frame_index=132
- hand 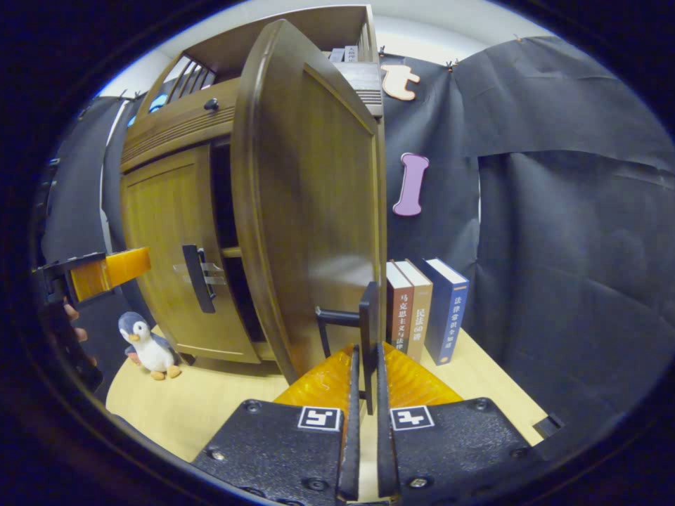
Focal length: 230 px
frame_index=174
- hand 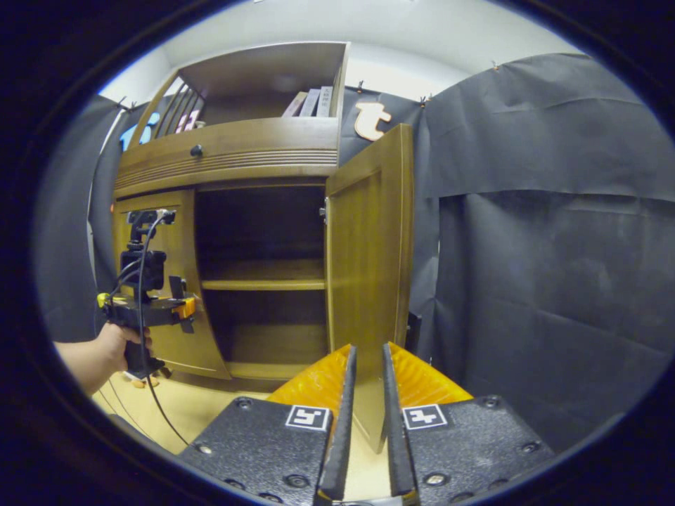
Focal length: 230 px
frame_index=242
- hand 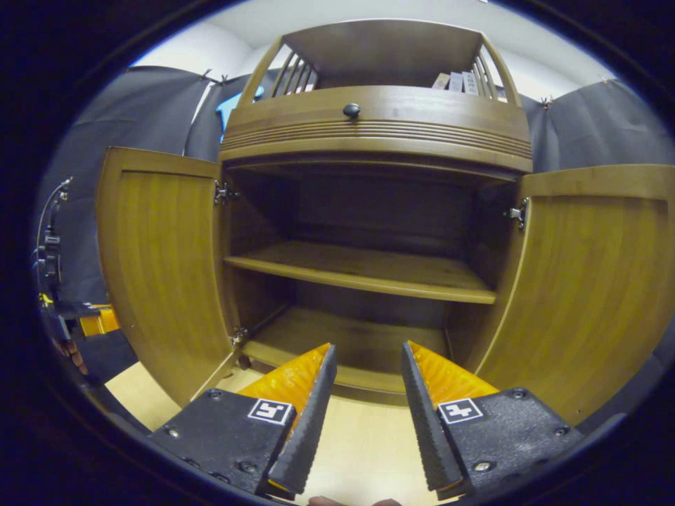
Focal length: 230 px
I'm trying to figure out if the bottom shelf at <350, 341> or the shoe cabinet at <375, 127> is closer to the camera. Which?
The shoe cabinet.
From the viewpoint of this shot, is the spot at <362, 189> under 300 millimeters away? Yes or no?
No.
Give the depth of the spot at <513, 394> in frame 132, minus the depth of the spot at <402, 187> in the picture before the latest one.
162 millimeters.
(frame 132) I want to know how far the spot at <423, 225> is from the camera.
~1019 millimeters.
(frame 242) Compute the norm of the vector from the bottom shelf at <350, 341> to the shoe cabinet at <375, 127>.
~629 millimeters.
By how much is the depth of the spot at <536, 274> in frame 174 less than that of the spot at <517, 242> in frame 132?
155 millimeters.
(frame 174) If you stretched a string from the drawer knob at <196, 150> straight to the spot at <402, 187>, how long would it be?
~433 millimeters.
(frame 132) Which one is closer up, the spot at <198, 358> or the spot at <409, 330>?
The spot at <409, 330>.
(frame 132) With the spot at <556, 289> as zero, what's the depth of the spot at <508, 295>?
~277 millimeters.
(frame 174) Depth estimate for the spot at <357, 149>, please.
~1046 millimeters.
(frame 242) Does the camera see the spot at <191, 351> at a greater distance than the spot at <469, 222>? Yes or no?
No.
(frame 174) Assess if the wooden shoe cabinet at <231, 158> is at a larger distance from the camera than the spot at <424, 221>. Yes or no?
No.
